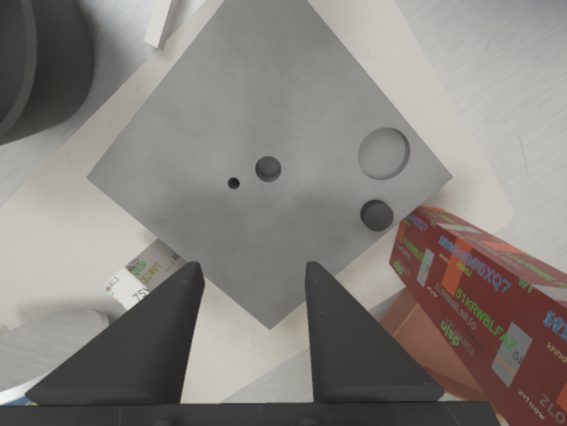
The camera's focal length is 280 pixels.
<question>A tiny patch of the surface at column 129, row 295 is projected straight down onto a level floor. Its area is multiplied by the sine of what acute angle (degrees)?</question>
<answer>90</answer>
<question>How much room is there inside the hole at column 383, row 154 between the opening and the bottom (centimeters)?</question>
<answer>0.7</answer>
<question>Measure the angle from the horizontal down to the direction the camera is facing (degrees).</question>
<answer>73</answer>
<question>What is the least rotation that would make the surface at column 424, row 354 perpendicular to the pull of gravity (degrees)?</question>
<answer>0</answer>
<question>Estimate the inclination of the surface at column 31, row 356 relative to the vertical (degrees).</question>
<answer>0</answer>
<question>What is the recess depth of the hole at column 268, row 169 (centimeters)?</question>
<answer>1.6</answer>
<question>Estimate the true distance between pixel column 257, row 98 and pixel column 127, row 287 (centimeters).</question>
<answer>12.8</answer>
